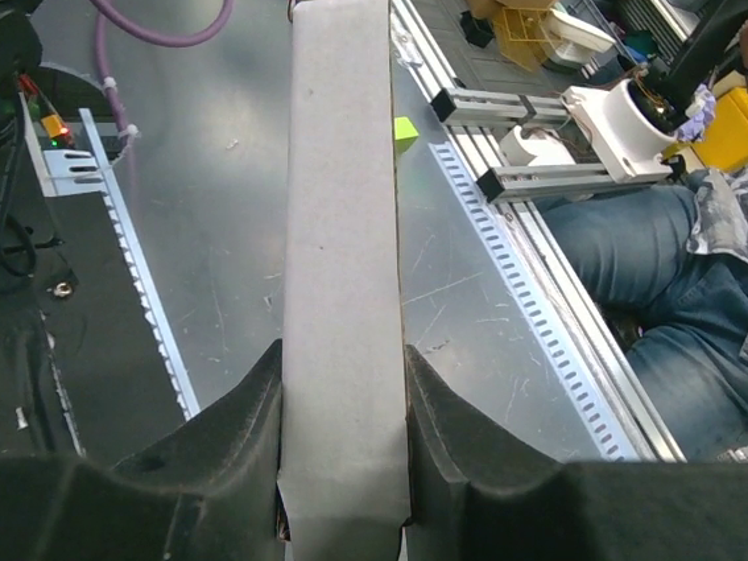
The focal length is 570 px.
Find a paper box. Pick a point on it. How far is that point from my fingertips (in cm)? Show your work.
Where the fingertips would meet: at (349, 350), depth ≈ 14.9 cm
Paper box: at (344, 448), depth ≈ 10.1 cm
Forward = object depth - fingertip depth = 10.1 - 14.9 = -4.8 cm
Right of the fingertips ≈ 0.0 cm
Down from the fingertips ≈ 1.1 cm
Total distance = √(forward² + right² + down²) = √((-4.8)² + 0.0² + 1.1²) = 4.9 cm
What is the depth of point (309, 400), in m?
0.106
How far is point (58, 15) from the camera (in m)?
0.434
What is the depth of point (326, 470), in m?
0.101
